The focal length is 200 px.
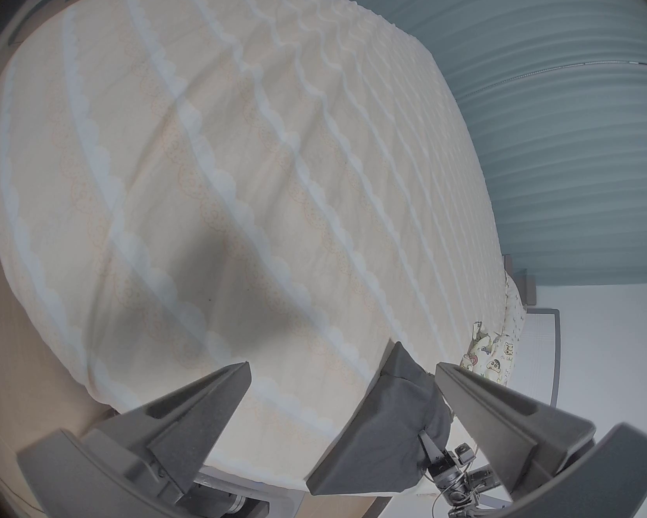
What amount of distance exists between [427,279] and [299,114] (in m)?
0.29

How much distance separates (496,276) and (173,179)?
126.9 cm

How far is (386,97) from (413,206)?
19.7 centimetres

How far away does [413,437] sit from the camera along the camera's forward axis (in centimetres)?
22.5

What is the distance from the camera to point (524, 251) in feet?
3.95

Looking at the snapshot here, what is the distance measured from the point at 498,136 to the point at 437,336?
139.6 centimetres

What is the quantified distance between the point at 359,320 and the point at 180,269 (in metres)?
0.17

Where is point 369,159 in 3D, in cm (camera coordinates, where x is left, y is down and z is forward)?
(-5.5, -12.3, 23.3)

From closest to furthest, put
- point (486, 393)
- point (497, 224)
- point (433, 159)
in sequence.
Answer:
point (486, 393) < point (433, 159) < point (497, 224)

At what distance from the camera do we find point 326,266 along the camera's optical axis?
0.18 m

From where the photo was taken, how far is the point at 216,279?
0.13 meters

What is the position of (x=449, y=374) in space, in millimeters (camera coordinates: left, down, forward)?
(-51, 47, 66)

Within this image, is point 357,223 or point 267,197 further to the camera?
point 357,223

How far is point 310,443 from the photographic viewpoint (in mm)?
154

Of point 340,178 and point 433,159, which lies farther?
point 433,159

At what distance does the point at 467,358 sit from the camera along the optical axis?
44.0cm

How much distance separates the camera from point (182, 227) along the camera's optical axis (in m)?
0.11

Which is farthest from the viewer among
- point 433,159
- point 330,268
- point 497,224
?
point 497,224

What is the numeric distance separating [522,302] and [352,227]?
1.90 m

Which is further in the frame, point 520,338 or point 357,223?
point 520,338

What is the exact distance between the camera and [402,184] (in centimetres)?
27.6

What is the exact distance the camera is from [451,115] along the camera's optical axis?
60.1 centimetres

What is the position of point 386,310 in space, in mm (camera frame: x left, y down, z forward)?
(-76, 62, 233)
